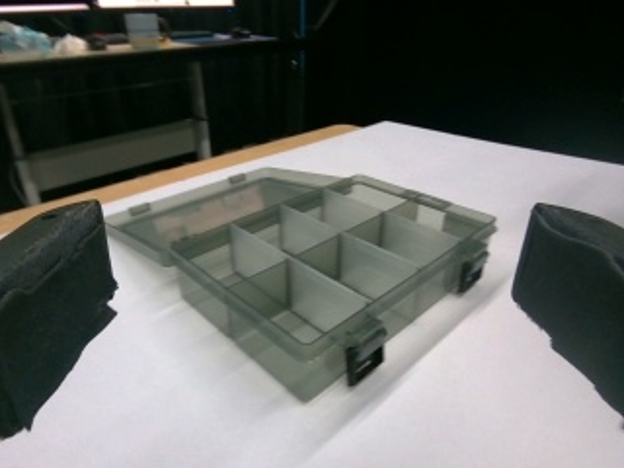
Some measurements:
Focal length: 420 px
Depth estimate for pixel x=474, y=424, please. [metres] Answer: 0.21 meters
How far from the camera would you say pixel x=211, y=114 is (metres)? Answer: 2.55 meters
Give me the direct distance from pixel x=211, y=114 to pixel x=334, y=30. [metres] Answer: 1.27 meters
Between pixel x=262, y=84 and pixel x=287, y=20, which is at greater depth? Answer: pixel x=262, y=84
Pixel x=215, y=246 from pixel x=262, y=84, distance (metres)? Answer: 2.63 meters
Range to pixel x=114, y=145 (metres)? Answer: 1.78 meters
